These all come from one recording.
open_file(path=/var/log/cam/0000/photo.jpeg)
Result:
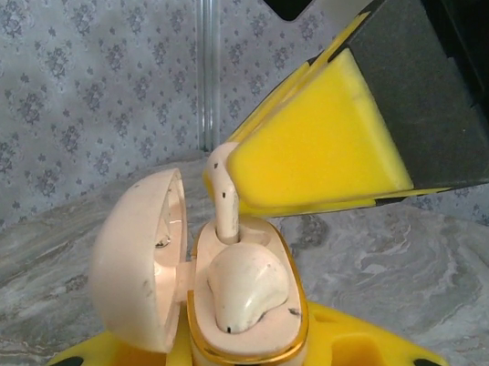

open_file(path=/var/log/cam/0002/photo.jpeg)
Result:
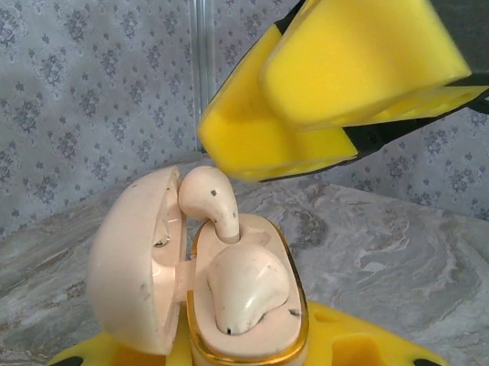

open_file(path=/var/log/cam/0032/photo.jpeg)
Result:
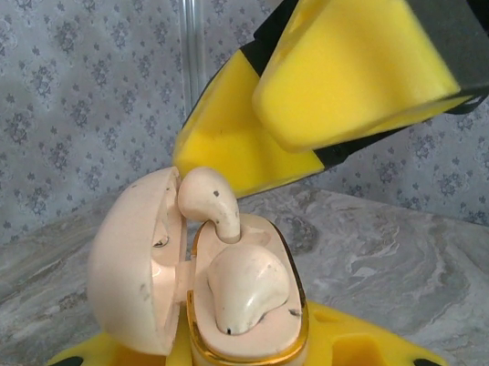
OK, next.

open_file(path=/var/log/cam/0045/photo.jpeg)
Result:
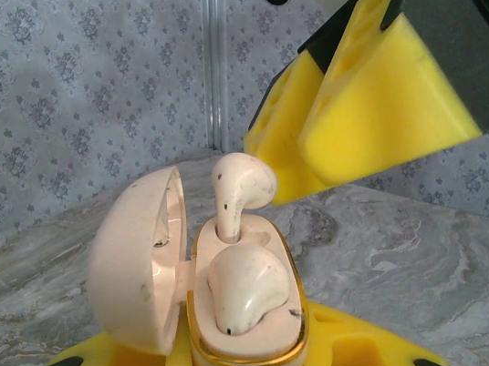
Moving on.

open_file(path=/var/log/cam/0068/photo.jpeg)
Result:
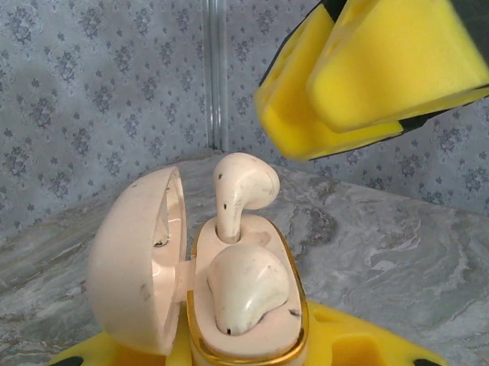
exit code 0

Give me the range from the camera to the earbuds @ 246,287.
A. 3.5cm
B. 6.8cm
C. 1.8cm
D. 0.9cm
B
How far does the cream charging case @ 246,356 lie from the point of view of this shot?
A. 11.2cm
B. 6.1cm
B
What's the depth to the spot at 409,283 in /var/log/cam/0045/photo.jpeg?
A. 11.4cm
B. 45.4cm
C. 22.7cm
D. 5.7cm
B
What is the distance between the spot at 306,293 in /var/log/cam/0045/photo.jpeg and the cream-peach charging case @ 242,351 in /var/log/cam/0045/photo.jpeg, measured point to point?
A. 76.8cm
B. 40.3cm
B
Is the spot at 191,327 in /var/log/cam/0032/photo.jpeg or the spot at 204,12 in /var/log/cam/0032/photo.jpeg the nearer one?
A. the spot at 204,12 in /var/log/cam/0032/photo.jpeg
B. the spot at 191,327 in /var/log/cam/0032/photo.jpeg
B
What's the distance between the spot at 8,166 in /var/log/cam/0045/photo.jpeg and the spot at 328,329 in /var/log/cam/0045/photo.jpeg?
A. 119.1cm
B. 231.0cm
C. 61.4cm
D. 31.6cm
C
